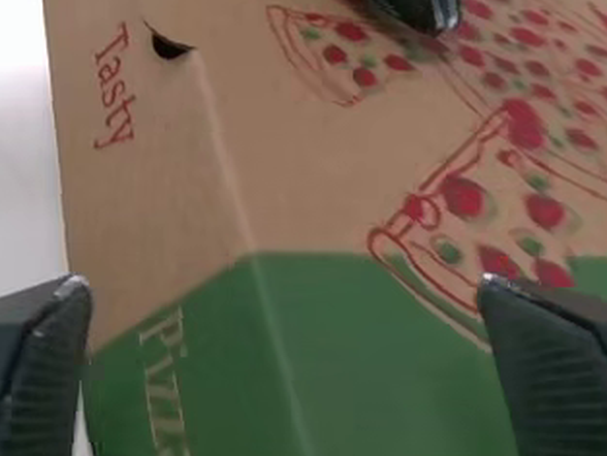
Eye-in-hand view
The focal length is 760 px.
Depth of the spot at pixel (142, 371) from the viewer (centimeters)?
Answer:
13.0 centimeters
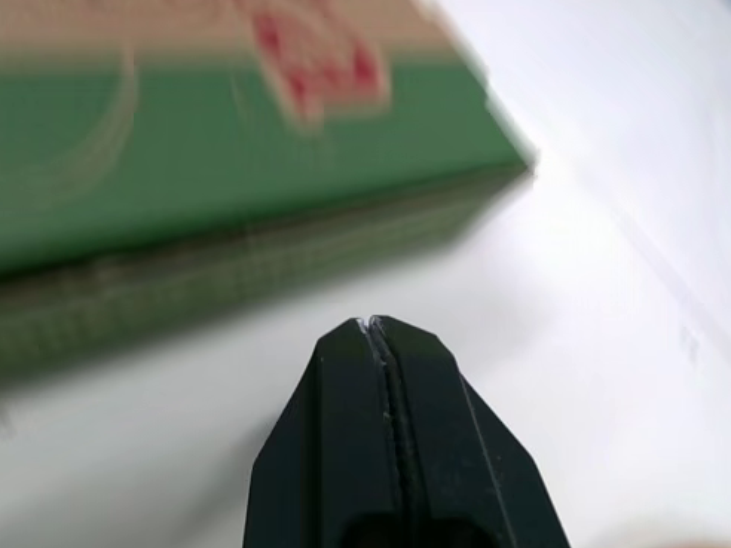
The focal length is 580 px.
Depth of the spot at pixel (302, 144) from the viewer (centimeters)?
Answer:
13.4 centimeters
